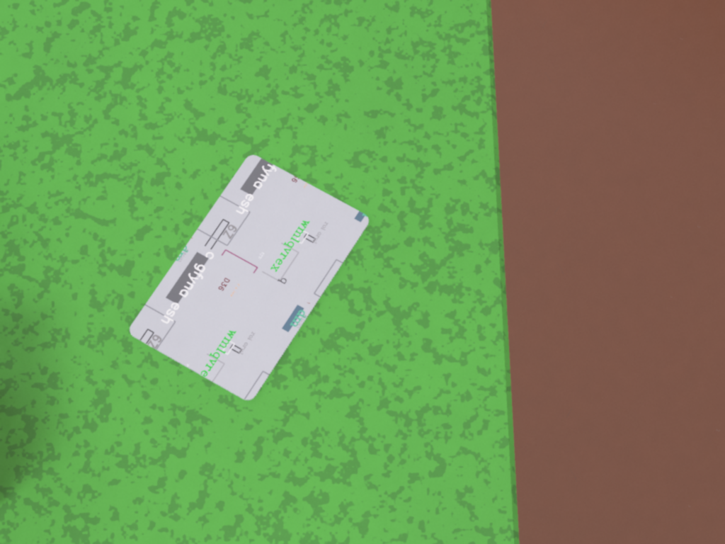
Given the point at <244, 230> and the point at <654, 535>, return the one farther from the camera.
point at <654, 535>
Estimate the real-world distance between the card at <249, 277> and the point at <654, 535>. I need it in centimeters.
86.8
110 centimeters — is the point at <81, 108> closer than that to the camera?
Yes.
